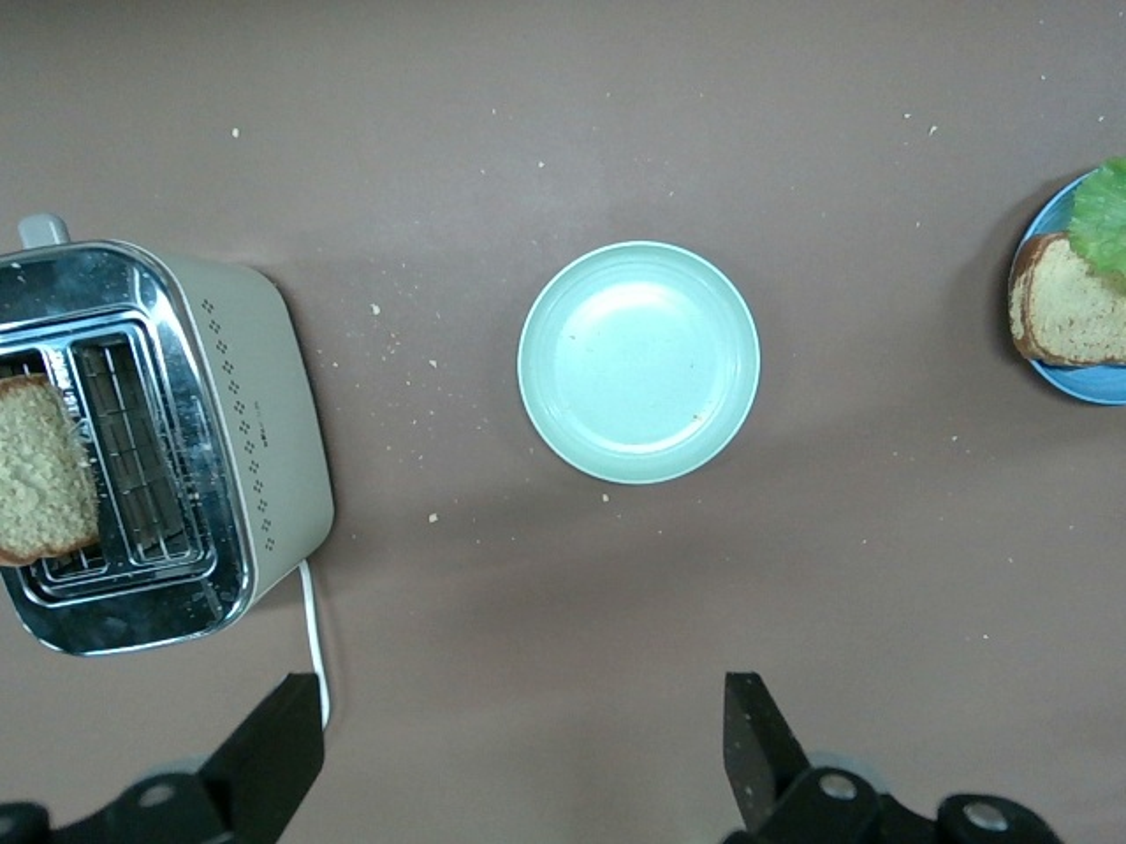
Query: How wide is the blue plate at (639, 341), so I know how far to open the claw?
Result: 19.8 cm.
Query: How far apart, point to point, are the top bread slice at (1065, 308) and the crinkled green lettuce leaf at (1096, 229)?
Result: 6.5 cm.
